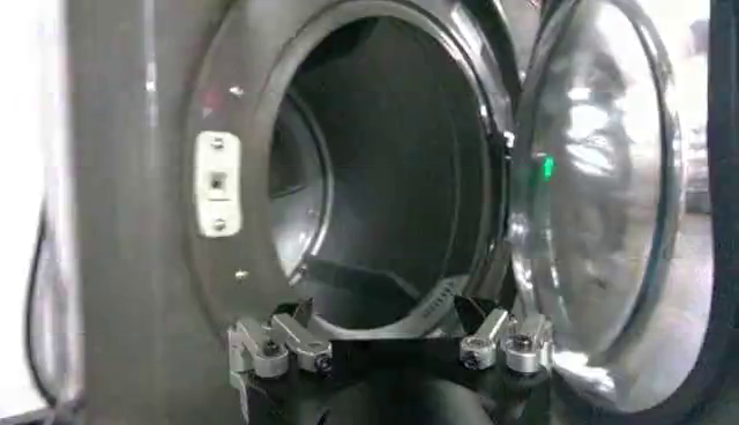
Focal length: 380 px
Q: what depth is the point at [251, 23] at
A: about 31.8 centimetres
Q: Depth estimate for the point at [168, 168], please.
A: about 28.1 centimetres
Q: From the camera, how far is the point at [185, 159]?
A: about 29.1 centimetres
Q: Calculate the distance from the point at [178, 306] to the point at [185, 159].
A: about 11.2 centimetres
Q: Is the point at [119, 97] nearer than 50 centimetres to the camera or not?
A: yes
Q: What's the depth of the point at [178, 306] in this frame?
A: about 29.0 centimetres
